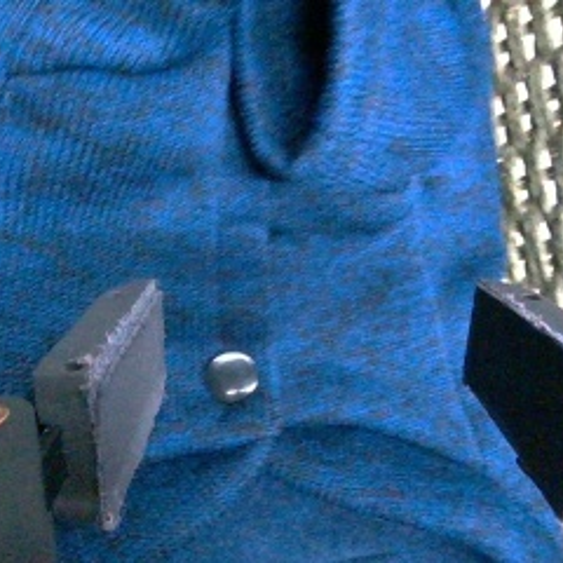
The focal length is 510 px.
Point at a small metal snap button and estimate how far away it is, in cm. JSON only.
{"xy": [231, 376], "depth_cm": 11.9}
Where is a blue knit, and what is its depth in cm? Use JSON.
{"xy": [10, 186], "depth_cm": 10.9}
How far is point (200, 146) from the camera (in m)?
0.120
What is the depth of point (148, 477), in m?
0.110
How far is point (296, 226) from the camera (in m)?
0.133
